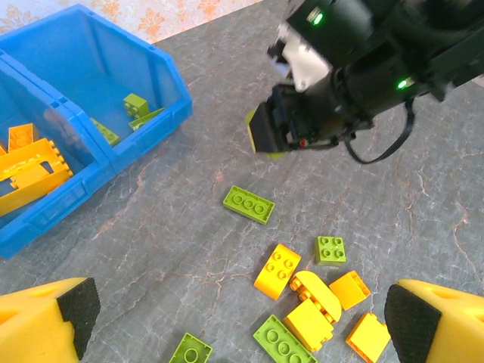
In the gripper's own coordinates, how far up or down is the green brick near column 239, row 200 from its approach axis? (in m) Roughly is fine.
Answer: 0.13m down
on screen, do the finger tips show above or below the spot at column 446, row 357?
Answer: above
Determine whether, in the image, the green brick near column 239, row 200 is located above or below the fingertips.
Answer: above
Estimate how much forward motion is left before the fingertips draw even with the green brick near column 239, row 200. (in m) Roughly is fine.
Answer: 0.29m
